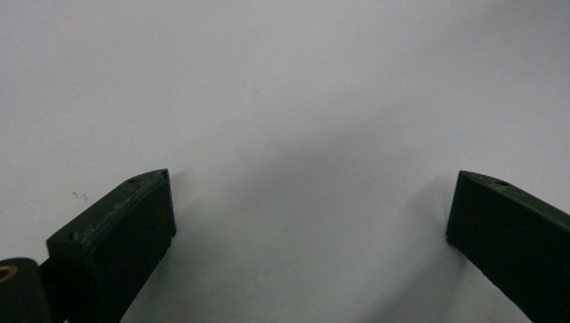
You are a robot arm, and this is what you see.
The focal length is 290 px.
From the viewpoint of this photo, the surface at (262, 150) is 0.11 m away.
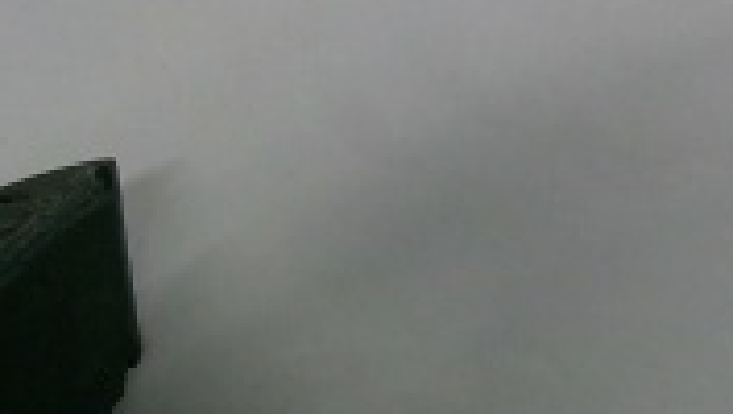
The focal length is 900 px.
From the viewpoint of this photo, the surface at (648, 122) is 0.11 m away.
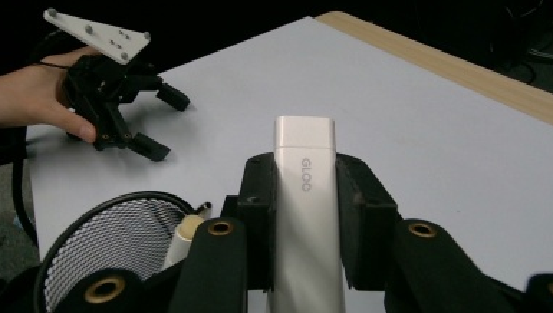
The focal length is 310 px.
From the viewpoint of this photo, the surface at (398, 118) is 0.37 m away.
